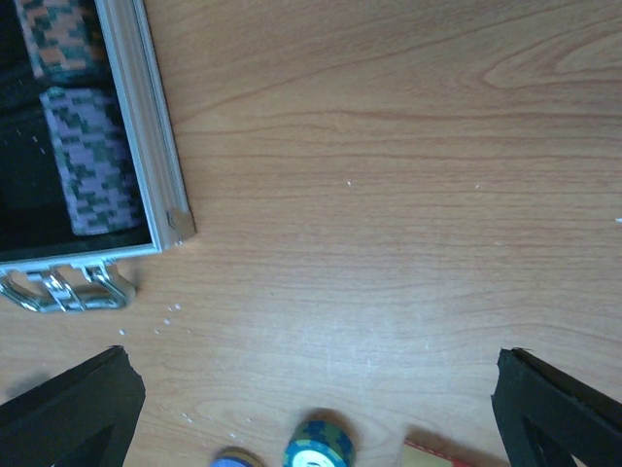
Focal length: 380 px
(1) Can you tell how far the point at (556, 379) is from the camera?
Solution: The camera is 7.1 centimeters from the point at (556, 379).
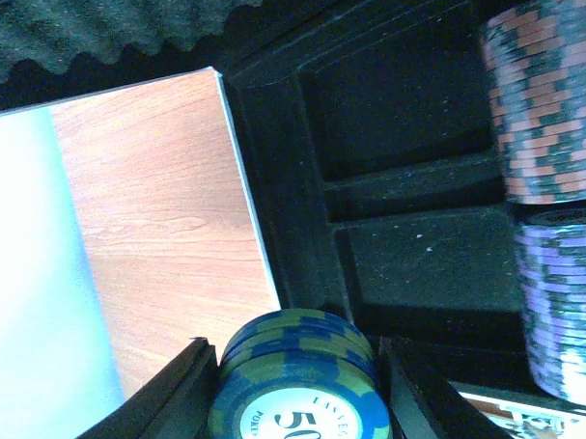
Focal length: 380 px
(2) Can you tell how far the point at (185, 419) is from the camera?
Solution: The camera is 7.5 centimeters from the point at (185, 419).
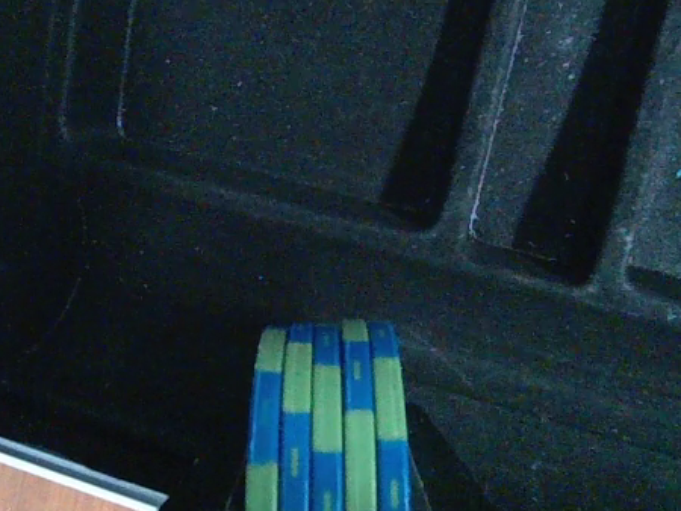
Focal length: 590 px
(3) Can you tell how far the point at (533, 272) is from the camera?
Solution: The camera is 9.3 centimeters from the point at (533, 272).
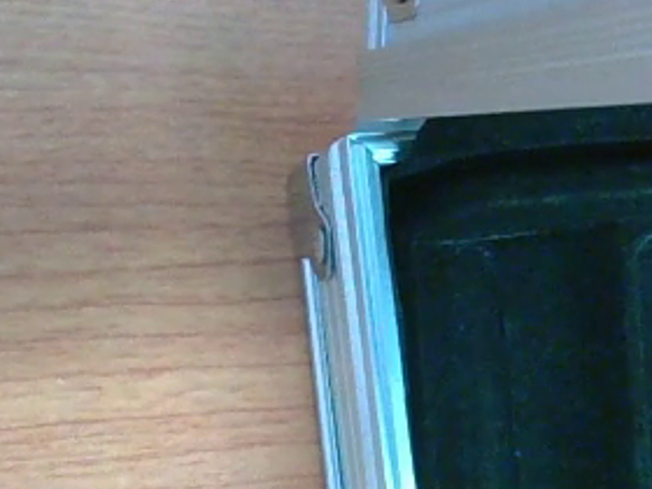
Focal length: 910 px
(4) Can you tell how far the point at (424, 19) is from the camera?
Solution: The camera is 11.1 centimeters from the point at (424, 19).
